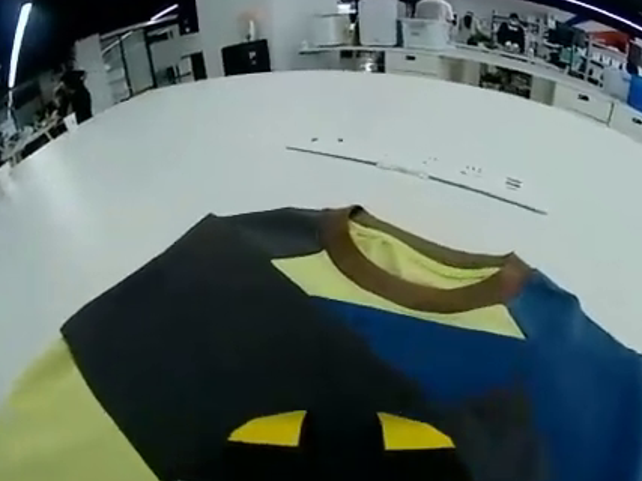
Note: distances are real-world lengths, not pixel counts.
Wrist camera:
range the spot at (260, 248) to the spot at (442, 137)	293 mm
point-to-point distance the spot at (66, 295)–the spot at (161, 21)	6794 mm
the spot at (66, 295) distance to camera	206 mm
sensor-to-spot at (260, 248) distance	216 mm
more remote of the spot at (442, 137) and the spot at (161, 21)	The spot at (161, 21)
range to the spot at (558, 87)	1403 mm
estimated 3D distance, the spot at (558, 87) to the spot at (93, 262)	2270 mm
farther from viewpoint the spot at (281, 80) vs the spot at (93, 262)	The spot at (281, 80)
